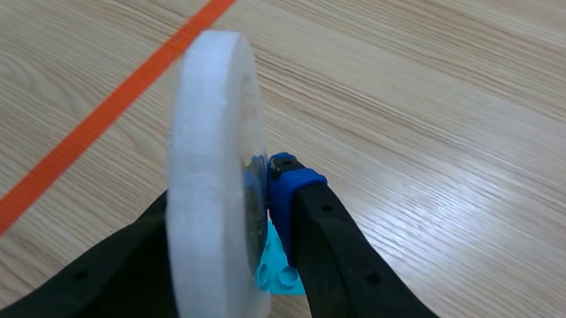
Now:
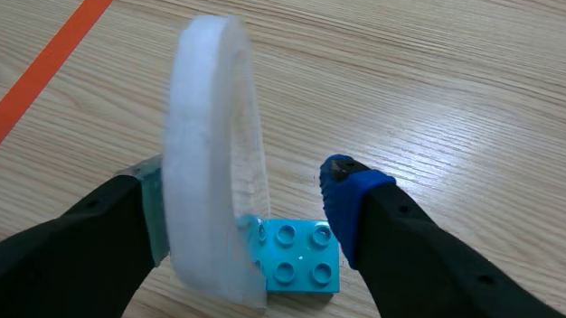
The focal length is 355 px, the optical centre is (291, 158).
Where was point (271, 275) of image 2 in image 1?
moved
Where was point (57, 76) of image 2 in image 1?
[124, 116]
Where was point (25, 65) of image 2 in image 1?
[98, 101]
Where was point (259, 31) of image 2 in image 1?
[311, 103]
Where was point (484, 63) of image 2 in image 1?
[520, 171]
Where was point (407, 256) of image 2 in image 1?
on the gripper
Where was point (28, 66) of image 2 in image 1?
[100, 102]
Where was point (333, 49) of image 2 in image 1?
[377, 133]
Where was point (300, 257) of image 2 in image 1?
moved
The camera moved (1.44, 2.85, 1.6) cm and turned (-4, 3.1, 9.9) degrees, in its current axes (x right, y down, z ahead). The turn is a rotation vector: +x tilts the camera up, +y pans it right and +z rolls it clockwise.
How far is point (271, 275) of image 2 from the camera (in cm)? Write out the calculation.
Match in image 1: it moved, so can't triangulate
Estimated depth ≈ 16.2 cm
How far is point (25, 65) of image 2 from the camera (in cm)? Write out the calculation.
Match in image 1: (98, 101)
Lens distortion: small
Without the rotation = (98, 101) rotated by (4, -3.1, -9.9) degrees = (61, 111)
Shift in y = 111 - 65 = 46 px
Pixels from centre = 111 - 158 = -47 px
Depth = (focal length * move down - pixels from centre * move ahead) / shift = (355 * 2.85 - (-47) * 1.6) / 46 = (1011.75 - (-75.2)) / 46 = 1086.95 / 46 = 23.6 cm
